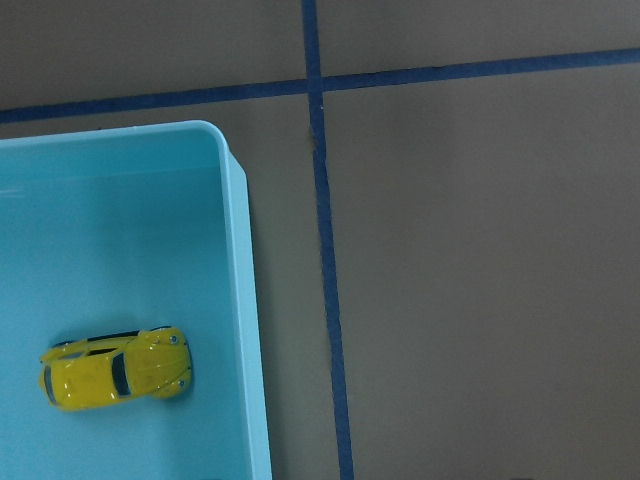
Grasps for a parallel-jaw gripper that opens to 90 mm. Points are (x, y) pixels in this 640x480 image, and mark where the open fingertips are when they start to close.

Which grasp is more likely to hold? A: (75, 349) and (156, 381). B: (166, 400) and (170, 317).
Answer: B

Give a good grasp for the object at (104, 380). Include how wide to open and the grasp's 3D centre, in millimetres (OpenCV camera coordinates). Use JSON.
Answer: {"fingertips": [[111, 322], [120, 408]], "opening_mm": 63, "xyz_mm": [-150, 93, 338]}

